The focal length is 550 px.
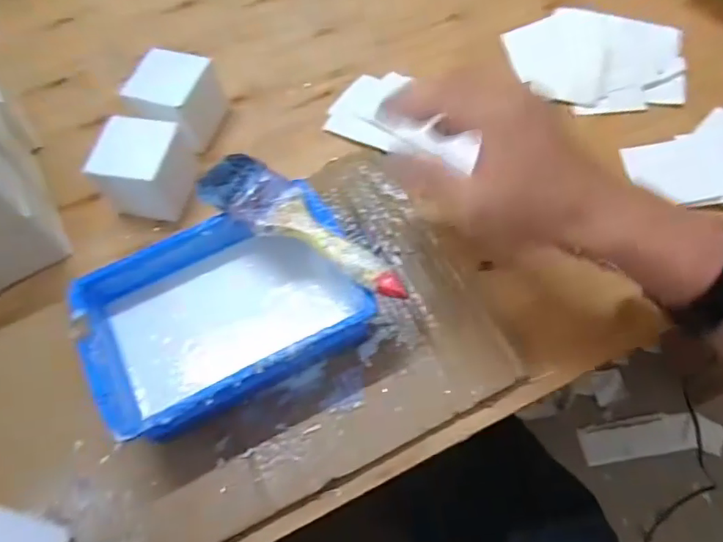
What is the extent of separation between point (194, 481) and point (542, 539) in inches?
13.51

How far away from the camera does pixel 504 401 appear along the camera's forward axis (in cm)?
42.5

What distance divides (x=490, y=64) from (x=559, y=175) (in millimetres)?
325

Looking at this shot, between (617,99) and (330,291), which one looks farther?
(617,99)

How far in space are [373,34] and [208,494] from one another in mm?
511

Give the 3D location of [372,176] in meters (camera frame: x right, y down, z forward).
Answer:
(0.011, -0.089, 0.523)

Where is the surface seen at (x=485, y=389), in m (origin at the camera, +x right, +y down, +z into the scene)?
(0.095, 0.091, 0.424)

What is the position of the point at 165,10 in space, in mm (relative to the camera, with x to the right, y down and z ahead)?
(-233, -310, 658)

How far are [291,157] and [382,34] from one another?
0.213 meters

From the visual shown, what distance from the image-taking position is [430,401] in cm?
43.0

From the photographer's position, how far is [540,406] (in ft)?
3.836

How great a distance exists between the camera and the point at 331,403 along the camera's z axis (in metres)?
0.429

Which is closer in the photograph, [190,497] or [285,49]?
[190,497]

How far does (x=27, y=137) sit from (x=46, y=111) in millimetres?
47

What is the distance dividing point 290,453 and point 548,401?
89.0 centimetres

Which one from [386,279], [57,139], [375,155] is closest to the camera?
[386,279]

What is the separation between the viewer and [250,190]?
42.9cm

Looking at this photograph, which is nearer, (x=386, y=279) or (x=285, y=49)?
(x=386, y=279)

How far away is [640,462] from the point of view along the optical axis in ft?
3.679

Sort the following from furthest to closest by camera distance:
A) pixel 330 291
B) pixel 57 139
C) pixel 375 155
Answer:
pixel 57 139 > pixel 375 155 > pixel 330 291

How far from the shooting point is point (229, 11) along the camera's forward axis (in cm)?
65.0

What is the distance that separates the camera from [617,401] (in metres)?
1.152

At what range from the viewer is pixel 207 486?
40.6 cm
